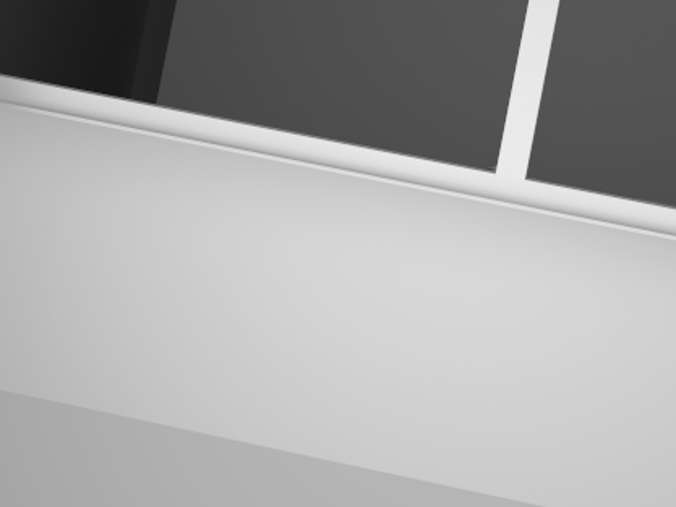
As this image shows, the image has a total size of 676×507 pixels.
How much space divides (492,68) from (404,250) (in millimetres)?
5405

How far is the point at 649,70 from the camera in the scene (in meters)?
9.25

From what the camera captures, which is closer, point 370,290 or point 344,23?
point 370,290

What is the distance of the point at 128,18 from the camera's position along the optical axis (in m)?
13.3

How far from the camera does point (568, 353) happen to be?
13.6 ft

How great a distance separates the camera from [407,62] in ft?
31.1

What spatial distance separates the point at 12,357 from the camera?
14.5 ft

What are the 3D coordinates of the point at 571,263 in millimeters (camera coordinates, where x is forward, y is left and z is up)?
(4129, -674, -31)

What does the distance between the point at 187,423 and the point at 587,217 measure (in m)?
1.39

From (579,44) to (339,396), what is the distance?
5.56m

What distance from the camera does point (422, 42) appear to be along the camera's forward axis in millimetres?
9459

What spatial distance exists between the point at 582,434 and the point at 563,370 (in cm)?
19

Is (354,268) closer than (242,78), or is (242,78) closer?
(354,268)

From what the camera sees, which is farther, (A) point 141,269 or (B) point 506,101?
(B) point 506,101

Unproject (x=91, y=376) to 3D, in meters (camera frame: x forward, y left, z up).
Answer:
(4.39, 0.72, -0.35)

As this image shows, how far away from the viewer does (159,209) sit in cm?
430

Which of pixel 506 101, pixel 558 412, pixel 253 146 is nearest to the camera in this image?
pixel 253 146

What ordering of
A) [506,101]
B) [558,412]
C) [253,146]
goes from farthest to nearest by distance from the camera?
1. [506,101]
2. [558,412]
3. [253,146]

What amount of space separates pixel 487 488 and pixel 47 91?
1684 millimetres

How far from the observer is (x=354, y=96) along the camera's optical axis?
31.4 feet

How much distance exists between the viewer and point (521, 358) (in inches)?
165

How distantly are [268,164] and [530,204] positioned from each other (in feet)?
2.83

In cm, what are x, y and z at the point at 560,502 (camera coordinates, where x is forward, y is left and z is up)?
(421, -64, -71)
